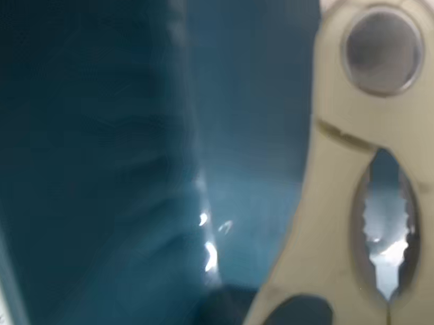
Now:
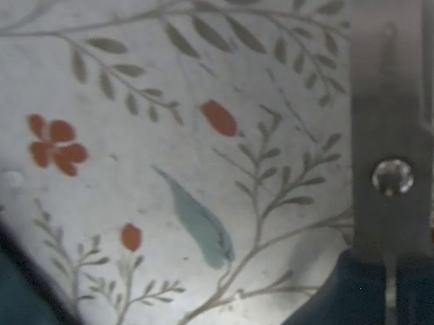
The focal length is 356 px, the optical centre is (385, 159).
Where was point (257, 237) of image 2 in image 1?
out of view
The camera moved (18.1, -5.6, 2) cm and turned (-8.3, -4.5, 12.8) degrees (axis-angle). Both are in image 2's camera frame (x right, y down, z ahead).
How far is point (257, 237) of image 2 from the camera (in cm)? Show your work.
In image 1: out of view, so can't triangulate
Depth: about 9.7 cm
